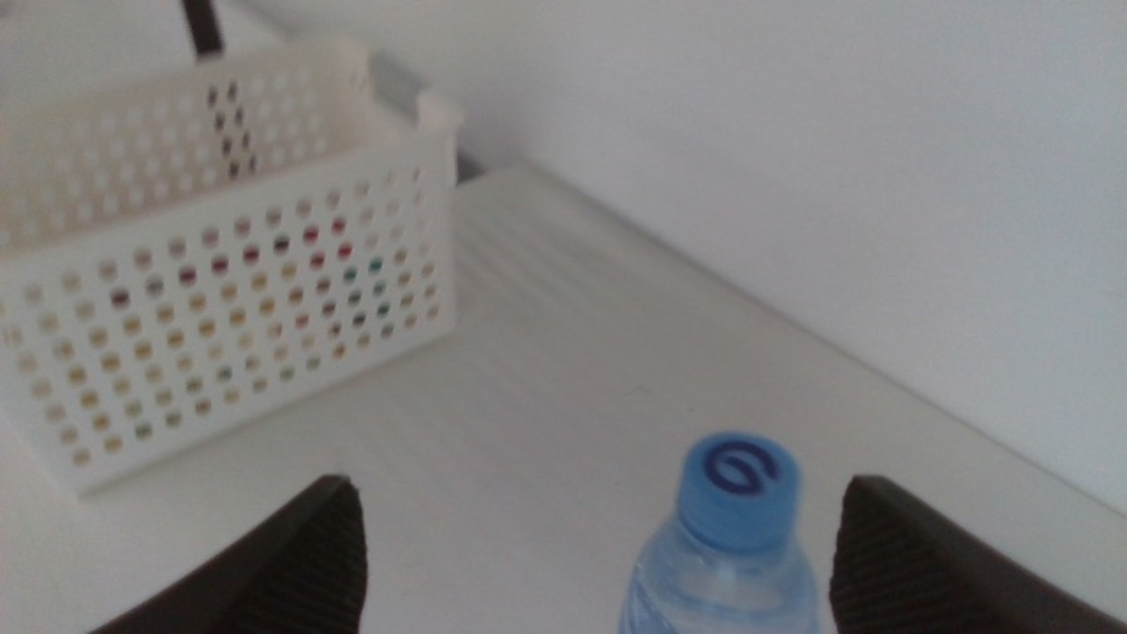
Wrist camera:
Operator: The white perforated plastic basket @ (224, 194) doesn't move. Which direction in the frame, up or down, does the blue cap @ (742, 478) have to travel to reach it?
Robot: up
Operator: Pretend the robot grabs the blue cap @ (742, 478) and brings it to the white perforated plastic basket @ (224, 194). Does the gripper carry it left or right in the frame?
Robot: left
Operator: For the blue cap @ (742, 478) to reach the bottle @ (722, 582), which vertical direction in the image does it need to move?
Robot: down
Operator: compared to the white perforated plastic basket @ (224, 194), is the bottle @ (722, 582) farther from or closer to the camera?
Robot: closer
